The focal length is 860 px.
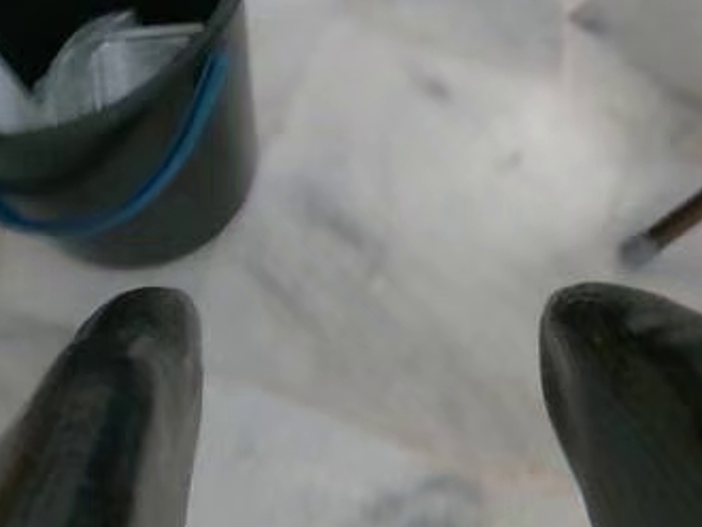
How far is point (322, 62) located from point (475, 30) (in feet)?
0.519

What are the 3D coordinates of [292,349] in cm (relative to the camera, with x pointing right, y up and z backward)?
(-5.6, -7.9, -78.3)

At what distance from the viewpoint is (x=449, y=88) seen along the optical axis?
0.880m

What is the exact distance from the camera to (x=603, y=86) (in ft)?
2.901

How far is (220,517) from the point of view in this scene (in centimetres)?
72.7

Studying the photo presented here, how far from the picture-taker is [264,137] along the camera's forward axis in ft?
2.822

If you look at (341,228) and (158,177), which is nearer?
(158,177)

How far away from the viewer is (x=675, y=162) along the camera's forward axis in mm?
861

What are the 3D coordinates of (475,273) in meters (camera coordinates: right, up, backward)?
(0.111, -0.009, -0.810)

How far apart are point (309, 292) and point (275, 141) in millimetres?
162

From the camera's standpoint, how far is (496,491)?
0.736 meters

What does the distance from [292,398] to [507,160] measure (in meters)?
0.310

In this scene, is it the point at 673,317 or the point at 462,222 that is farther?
the point at 462,222

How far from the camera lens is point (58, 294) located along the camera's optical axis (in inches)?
32.05

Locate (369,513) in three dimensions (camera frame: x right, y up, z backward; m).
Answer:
(0.013, -0.212, -0.729)

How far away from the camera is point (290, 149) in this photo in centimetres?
85.6

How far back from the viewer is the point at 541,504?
0.733m

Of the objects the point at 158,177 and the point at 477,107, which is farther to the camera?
the point at 477,107

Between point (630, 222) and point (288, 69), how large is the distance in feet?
1.195

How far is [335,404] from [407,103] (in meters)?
0.312

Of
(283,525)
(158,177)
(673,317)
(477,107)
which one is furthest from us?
(477,107)

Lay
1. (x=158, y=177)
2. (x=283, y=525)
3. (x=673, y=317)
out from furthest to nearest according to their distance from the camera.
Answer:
(x=283, y=525)
(x=158, y=177)
(x=673, y=317)

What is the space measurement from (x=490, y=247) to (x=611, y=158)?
15.2 centimetres
